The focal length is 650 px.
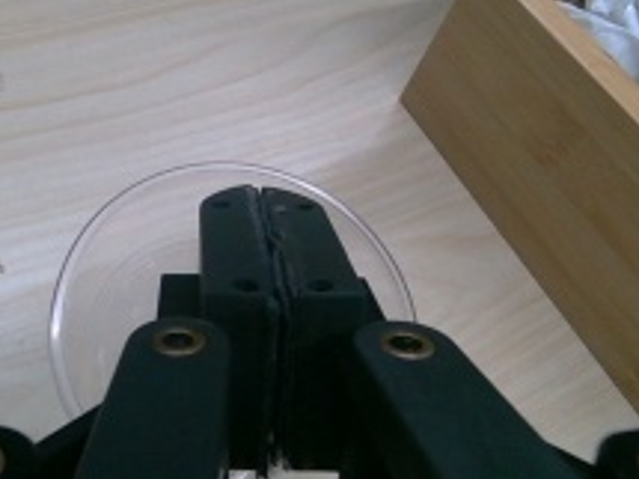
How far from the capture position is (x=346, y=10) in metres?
0.32

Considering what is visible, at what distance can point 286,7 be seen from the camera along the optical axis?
30.8 centimetres

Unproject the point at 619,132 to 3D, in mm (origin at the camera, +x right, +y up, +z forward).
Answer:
(90, 33, 215)

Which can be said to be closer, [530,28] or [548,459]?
[548,459]

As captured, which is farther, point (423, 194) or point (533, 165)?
point (423, 194)

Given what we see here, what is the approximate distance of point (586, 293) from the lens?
0.805ft

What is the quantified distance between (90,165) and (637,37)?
19.2 centimetres

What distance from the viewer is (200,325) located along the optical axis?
0.08 meters

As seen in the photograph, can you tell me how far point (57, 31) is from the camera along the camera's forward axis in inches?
10.42

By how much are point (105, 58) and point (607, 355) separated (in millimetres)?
225

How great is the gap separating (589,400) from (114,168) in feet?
0.62

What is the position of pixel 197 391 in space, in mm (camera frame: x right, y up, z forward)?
(-13, -15, 65)

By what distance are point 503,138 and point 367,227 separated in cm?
6.0

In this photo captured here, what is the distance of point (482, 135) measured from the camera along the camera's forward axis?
0.26 meters

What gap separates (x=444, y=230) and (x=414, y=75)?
68 millimetres

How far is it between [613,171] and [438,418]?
0.584 feet

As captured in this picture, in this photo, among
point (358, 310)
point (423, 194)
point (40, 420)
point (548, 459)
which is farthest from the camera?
point (423, 194)

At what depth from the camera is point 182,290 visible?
9.3 cm

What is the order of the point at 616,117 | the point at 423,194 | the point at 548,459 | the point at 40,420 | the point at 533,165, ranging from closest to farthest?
the point at 548,459 → the point at 40,420 → the point at 616,117 → the point at 533,165 → the point at 423,194

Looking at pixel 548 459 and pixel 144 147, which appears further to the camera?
pixel 144 147

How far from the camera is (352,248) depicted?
0.25m

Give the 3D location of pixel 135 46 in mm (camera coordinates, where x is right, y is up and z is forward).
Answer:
(-81, 85, 272)

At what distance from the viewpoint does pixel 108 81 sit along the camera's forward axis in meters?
0.26
